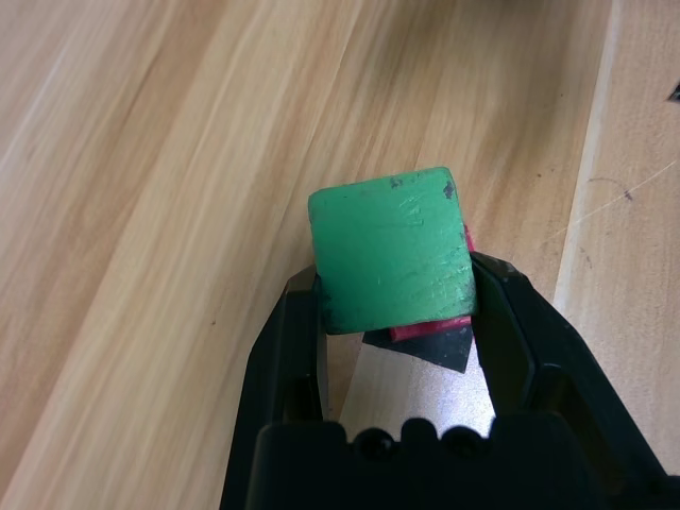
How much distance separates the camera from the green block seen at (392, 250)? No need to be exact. It's about 5 in away.
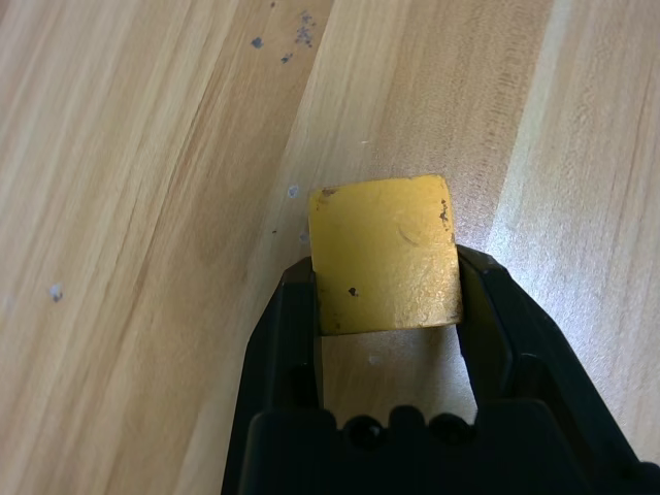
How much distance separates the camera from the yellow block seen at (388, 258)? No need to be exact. It's about 4 in away.
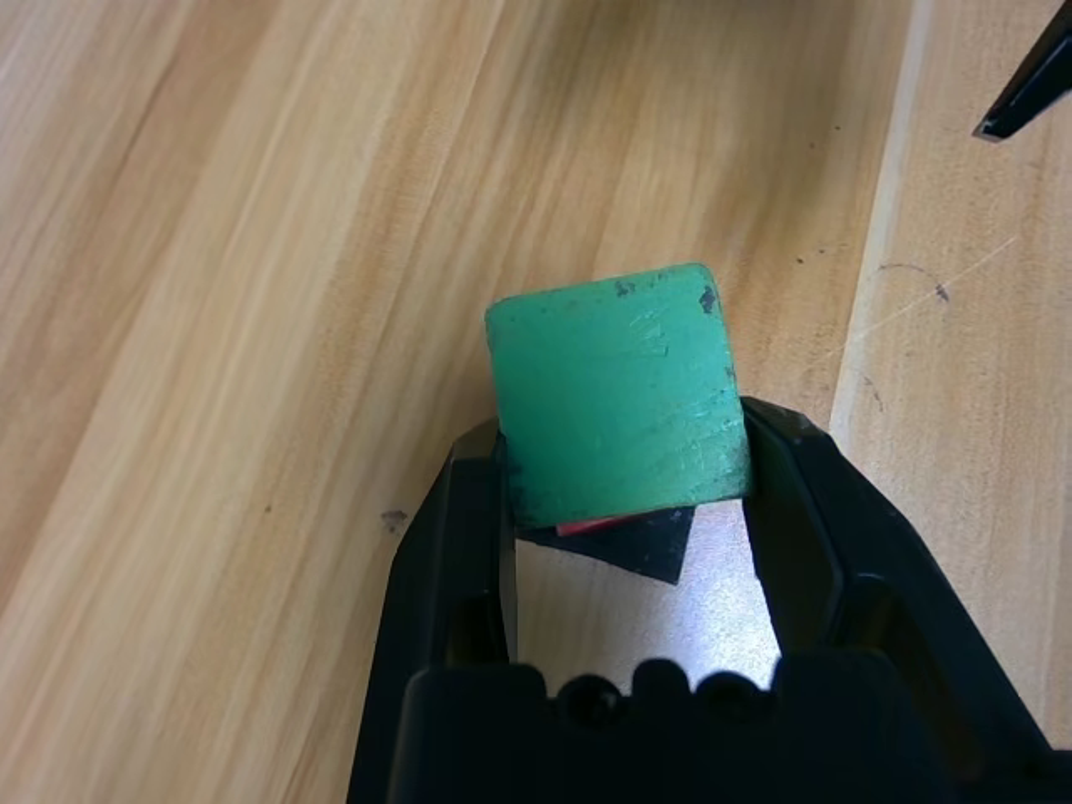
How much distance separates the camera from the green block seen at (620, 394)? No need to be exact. It's about 5 in away.
